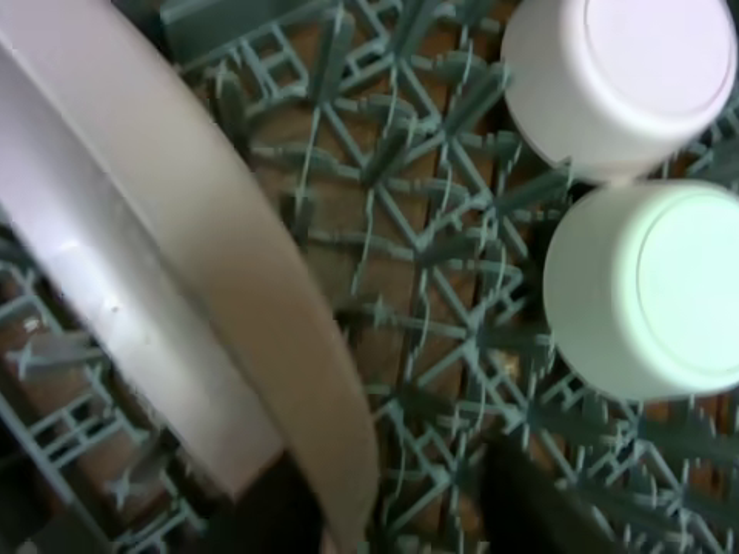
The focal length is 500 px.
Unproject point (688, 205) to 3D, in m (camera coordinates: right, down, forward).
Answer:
(0.145, -0.032, 0.216)

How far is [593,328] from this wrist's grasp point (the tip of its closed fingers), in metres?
0.161

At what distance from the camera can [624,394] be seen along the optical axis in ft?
0.786

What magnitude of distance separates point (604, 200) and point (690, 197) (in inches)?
1.45

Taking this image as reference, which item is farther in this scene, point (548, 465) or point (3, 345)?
point (548, 465)

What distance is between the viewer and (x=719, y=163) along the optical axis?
0.314m

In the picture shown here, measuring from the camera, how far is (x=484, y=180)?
0.282 metres

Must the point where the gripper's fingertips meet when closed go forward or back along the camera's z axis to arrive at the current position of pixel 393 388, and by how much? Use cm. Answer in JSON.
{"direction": "forward", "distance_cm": 16.8}

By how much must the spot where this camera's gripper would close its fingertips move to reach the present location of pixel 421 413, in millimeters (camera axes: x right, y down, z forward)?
(21, 37, 167)

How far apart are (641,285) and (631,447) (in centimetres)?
12.5

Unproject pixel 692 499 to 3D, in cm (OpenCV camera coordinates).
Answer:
(19.2, 13.3, 28.4)

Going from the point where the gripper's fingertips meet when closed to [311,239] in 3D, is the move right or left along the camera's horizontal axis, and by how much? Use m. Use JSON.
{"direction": "left", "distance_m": 0.036}

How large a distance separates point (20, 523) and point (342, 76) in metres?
0.250

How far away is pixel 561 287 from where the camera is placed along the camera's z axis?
0.777 feet

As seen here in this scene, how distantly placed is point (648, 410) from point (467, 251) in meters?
0.149

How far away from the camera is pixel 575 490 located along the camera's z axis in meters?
0.274

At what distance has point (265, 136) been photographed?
0.264 metres

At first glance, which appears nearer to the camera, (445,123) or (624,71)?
(624,71)

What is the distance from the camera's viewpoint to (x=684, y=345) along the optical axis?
209 millimetres

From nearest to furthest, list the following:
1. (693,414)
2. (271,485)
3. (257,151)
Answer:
(271,485) < (257,151) < (693,414)

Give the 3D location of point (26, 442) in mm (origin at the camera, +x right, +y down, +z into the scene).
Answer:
(-144, 70, 219)

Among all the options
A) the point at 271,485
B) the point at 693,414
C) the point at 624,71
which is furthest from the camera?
the point at 693,414

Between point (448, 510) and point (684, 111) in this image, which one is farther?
point (448, 510)

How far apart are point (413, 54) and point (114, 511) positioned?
27.4 cm

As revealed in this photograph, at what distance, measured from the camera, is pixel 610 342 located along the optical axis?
0.219 m

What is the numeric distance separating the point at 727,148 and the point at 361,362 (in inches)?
10.84

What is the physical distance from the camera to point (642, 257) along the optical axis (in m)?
0.209
